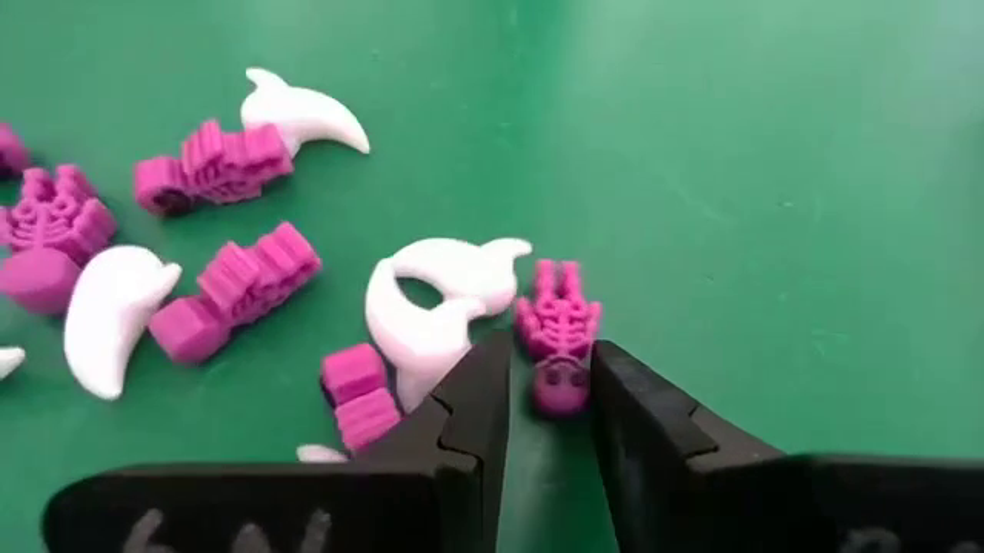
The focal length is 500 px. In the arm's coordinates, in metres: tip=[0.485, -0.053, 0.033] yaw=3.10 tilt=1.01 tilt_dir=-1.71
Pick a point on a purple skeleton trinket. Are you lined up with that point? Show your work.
Purple skeleton trinket: pixel (557, 352)
Going straight down, the gripper lands at: (545, 362)
Offset right in the picture ≈ 0.000 m
Offset up in the picture ≈ -0.001 m
Picture right, in the arm's axes = (cos(yaw), sin(yaw)) = (cos(3.10), sin(3.10)) = (-0.999, 0.042)
Picture up, in the arm's axes = (-sin(yaw), cos(yaw)) = (-0.042, -0.999)
Move = offset right × picture right + offset up × picture up = 0.000 × (-0.999, 0.042) + (-0.001) × (-0.042, -0.999) = (0.000, 0.001) m
Goal = tip + move = (0.485, -0.053) + (0.000, 0.001) = (0.485, -0.052) m
Length of the move = √(0.000² + 0.001²) = 0.001 m
Lined up (within 0.02 m)? 0.001 < 0.02, so yes
